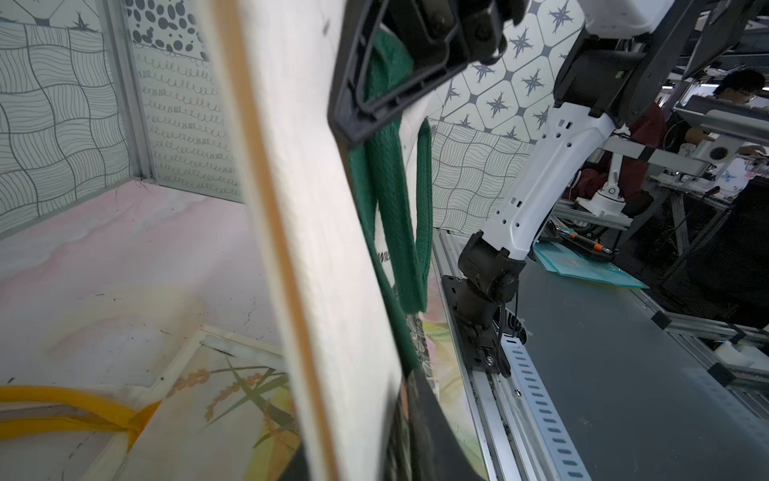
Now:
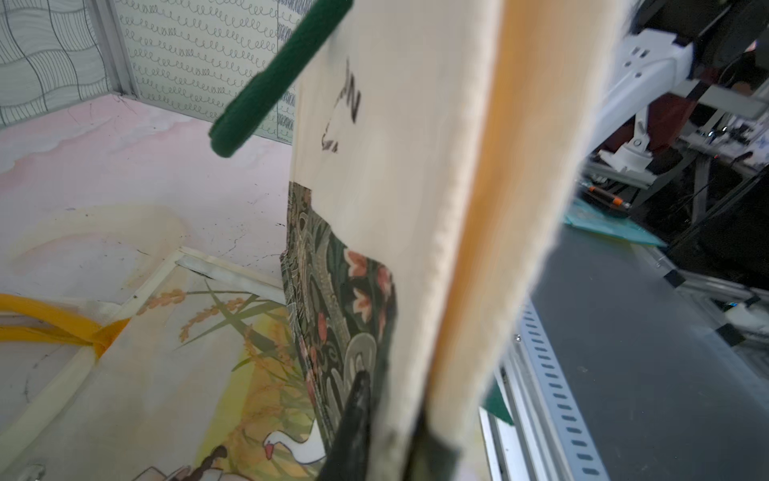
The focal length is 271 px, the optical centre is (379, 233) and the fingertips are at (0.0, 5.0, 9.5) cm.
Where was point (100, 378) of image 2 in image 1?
[134, 464]
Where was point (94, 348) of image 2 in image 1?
[128, 434]
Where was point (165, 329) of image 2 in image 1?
[192, 410]
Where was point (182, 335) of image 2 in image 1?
[207, 415]
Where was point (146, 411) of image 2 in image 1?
out of view
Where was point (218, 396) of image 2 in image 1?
[242, 475]
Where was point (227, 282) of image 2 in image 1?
[246, 358]
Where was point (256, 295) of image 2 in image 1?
[272, 368]
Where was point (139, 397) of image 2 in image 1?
[172, 479]
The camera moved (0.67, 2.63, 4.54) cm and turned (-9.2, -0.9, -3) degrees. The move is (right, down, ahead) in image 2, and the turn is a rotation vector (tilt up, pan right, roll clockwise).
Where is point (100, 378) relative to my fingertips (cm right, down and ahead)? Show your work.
In image 1: (134, 464)
Lens distortion: small
Without the rotation = (134, 464) rotated by (9.2, 0.9, 3) degrees = (158, 384)
Shift in x = 158 - 100 = 58 px
Pixels from centre = 158 - 379 = -221 px
Depth = (focal length * move right - pixels from centre * move ahead) / shift = (271 * 0.67 - (-221) * 4.54) / 58 = (181.57 - (-1003.34)) / 58 = 1184.91 / 58 = 20.4 cm
Right of the camera ~ -21.1 cm
Down from the camera ~ 10.4 cm
Offset = (right, down, depth) - fingertips = (-21.1, 10.4, 20.4) - (0.0, 5.0, 9.5) = (-21.1, 5.4, 10.9) cm
Between the fingers? no
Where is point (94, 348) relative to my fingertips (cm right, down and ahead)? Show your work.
In image 1: (128, 434)
Lens distortion: small
Without the rotation = (128, 434) rotated by (9.2, 0.9, 3) degrees = (150, 360)
Shift in x = 150 - 94 = 56 px
Pixels from centre = 150 - 379 = -229 px
Depth = (focal length * move right - pixels from centre * move ahead) / shift = (271 * 0.67 - (-229) * 4.54) / 56 = (181.57 - (-1039.66)) / 56 = 1221.23 / 56 = 21.8 cm
Right of the camera ~ -23.0 cm
Down from the camera ~ 8.8 cm
Offset = (right, down, depth) - fingertips = (-23.0, 8.8, 21.8) - (0.0, 5.0, 9.5) = (-23.0, 3.8, 12.3) cm
Between the fingers? no
